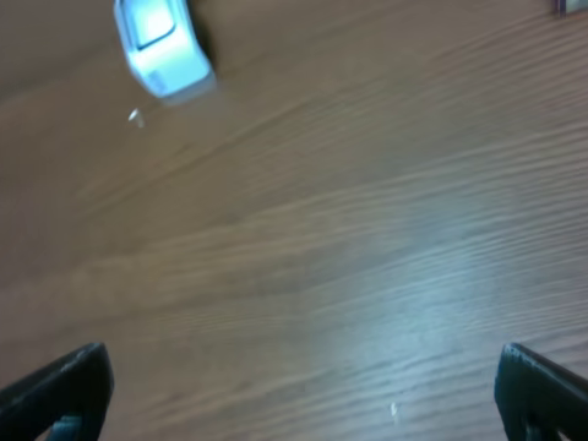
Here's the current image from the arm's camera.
In this image, the depth of pixel [184, 358] is roughly 39.3 centimetres.
From pixel [281, 20] to pixel [337, 386] it is 44.0 centimetres.
Measured from the camera, the closer of pixel [337, 386] and pixel [572, 298] is pixel [572, 298].
